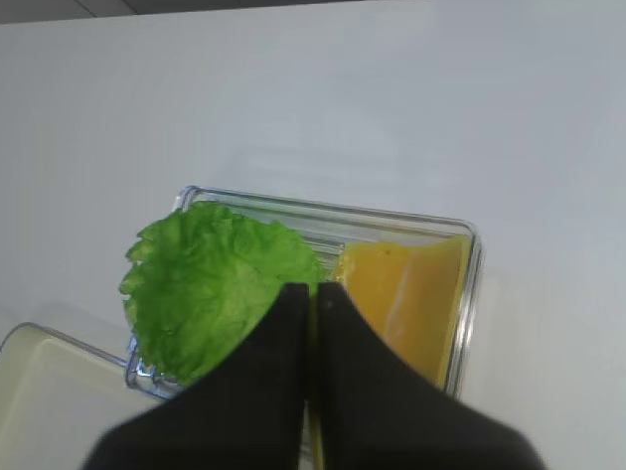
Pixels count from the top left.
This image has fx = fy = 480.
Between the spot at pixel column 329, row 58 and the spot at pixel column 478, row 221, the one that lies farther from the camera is the spot at pixel column 329, row 58.
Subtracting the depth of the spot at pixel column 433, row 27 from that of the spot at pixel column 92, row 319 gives 2.2 inches.
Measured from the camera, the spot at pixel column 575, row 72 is 12.5 inches away.
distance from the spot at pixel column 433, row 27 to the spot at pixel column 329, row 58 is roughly 3.4 inches
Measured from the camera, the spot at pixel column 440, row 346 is 9.4 inches away.
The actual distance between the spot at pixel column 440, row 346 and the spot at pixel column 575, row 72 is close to 8.3 inches.
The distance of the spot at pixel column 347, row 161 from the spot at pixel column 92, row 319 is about 10.3 inches.
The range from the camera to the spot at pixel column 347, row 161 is 14.6 inches.
